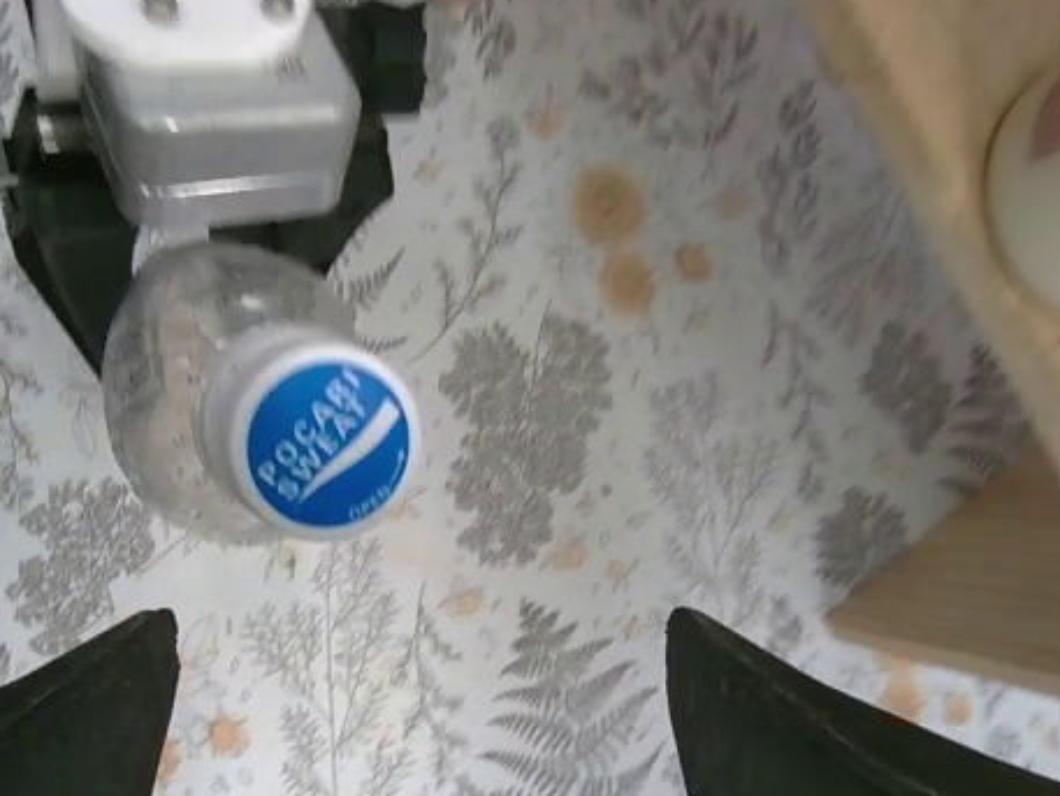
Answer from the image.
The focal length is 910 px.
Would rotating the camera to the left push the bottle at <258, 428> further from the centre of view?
No.
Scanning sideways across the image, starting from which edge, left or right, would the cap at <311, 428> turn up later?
Right.
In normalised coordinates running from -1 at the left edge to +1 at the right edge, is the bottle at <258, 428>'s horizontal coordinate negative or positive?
Negative.
